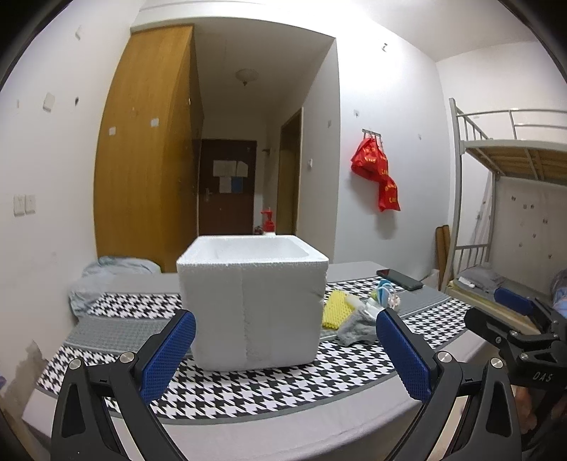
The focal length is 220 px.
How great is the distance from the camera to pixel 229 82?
7.359 feet

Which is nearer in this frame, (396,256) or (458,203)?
(458,203)

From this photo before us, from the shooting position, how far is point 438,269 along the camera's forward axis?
2136 mm

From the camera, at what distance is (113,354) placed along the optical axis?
0.238 m

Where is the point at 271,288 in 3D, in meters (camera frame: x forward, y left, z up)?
(0.246, 0.015, -0.047)

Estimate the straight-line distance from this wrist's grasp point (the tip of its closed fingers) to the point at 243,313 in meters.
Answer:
0.131

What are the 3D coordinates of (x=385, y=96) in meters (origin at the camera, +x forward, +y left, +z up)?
(1.489, -0.919, 1.375)

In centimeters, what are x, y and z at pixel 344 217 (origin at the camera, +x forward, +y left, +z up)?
(161.7, -46.0, 22.6)

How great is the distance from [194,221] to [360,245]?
8.867ft

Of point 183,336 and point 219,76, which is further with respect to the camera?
point 219,76

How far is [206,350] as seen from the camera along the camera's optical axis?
0.806 ft

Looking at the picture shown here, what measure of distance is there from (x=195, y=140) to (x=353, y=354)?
10.754 ft

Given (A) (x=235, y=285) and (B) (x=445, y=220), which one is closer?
(A) (x=235, y=285)

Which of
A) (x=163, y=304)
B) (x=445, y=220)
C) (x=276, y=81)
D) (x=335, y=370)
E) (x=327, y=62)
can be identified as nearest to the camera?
(x=335, y=370)

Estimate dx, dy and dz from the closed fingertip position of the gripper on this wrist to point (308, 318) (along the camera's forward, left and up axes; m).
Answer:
(0.138, -0.030, -0.057)

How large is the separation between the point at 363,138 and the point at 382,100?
510 millimetres

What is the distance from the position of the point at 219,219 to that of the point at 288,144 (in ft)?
6.223

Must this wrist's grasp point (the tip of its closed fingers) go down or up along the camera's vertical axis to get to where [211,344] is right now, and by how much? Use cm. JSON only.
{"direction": "down", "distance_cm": 8.7}

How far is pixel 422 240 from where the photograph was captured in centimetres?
195.2

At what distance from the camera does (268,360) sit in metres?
0.270

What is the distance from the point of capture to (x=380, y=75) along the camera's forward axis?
142.7 centimetres

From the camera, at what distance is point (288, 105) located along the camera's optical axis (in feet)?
8.348

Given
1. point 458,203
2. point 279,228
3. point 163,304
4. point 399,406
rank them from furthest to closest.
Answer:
point 279,228 → point 458,203 → point 163,304 → point 399,406

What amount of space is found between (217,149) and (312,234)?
2.732 metres

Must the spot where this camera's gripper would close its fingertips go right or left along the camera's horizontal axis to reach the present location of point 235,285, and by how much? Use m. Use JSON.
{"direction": "left", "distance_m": 0.055}

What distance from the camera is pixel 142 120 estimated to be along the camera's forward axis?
111.6 centimetres

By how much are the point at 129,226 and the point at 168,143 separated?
2.206 ft
